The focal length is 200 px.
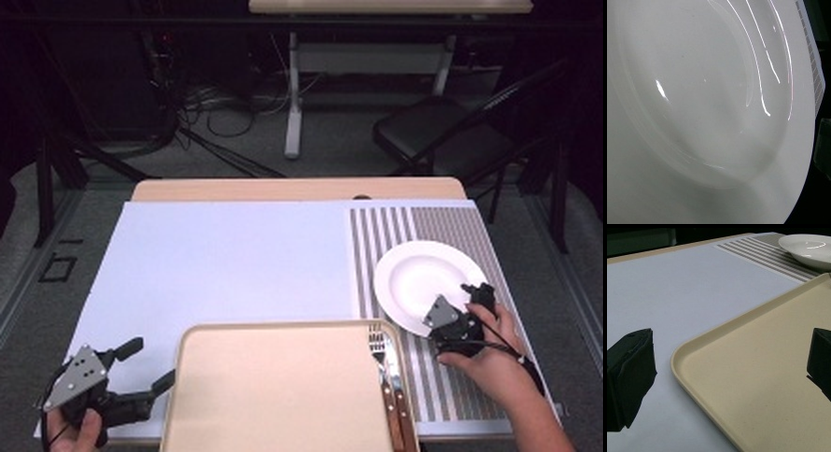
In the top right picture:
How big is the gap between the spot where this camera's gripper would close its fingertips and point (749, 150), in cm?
4.0

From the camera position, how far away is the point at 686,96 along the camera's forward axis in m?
0.119

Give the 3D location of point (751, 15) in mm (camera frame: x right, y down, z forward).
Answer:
(25, -77, 165)

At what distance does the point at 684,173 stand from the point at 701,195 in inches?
0.52

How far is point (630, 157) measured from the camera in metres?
0.067

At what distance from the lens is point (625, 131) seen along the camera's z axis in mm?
69

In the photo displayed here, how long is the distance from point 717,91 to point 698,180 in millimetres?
65

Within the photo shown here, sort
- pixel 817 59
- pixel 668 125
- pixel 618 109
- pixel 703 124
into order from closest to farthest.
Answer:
pixel 618 109
pixel 668 125
pixel 703 124
pixel 817 59

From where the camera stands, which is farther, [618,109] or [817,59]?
[817,59]

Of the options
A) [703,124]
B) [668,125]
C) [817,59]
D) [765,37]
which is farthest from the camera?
[817,59]

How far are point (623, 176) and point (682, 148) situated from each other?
0.045 metres

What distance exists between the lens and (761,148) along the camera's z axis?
146mm

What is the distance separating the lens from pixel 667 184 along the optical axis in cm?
7.8

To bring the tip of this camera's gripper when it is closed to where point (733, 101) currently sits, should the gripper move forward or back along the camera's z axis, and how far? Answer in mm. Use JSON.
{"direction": "forward", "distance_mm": 36}

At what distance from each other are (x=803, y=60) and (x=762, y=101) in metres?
0.060

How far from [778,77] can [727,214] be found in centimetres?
12.0

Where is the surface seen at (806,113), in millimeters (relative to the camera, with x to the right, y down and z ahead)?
(74, 1, 180)

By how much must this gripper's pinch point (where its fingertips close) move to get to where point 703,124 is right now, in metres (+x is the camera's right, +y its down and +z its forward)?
(-0.007, -0.001, 0.013)

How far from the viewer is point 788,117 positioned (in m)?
0.169

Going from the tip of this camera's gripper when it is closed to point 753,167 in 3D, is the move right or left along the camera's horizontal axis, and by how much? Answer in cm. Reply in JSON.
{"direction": "right", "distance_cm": 2.4}

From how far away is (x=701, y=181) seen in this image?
0.315 ft

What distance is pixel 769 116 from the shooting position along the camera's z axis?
0.539 feet

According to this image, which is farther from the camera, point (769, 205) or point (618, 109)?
point (769, 205)

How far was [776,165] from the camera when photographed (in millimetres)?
143

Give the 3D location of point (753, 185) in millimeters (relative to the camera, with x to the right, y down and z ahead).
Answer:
(20, 43, 122)
